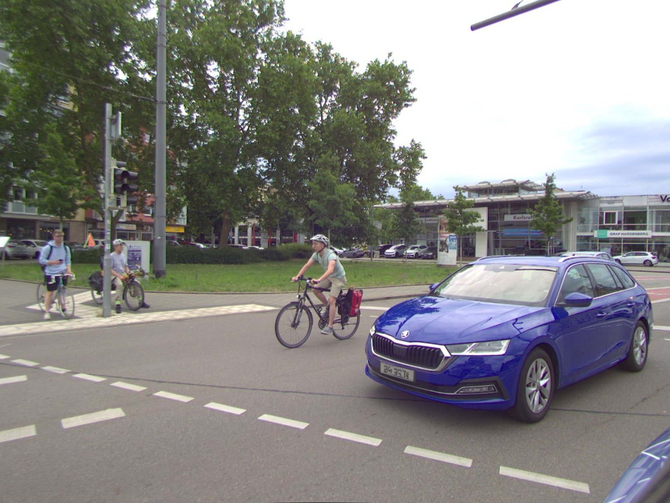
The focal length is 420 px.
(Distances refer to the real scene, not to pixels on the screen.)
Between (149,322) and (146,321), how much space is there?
0.10 meters

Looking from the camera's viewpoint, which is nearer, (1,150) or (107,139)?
(107,139)

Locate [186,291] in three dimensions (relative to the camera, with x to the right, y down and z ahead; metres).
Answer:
(-4.56, 1.16, 12.64)

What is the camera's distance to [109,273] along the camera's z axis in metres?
8.94

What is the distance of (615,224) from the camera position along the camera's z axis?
48957 mm

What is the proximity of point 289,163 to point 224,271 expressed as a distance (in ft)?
50.2

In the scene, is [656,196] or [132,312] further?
[656,196]

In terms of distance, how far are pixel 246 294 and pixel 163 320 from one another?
3876 millimetres

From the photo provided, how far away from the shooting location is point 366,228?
35966 mm

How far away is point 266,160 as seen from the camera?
28.4m

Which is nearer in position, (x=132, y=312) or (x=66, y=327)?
(x=66, y=327)

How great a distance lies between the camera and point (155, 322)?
8.68 meters

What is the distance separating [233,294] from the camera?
12413mm

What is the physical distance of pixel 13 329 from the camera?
7.53m

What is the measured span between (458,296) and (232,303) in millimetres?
7604

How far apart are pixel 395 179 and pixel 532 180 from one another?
3187 centimetres

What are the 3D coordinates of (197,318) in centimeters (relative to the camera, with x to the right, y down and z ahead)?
(-306, 143, 911)

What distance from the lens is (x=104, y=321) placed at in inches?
337

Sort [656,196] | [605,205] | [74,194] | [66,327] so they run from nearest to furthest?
[66,327], [74,194], [656,196], [605,205]

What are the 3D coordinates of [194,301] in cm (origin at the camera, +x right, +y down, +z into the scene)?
(-380, 129, 1110)

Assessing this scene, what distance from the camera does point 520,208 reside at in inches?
2215

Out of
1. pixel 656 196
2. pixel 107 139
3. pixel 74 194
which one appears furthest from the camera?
pixel 656 196

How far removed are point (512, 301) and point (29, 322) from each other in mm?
8859
